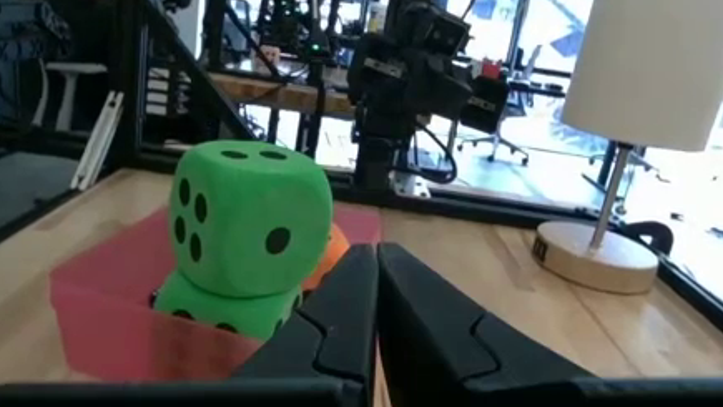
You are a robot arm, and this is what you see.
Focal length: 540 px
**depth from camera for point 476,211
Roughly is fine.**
That's 793 millimetres.

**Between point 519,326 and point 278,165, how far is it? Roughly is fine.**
Estimated: 313 millimetres.

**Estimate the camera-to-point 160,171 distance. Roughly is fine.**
About 770 millimetres from the camera.

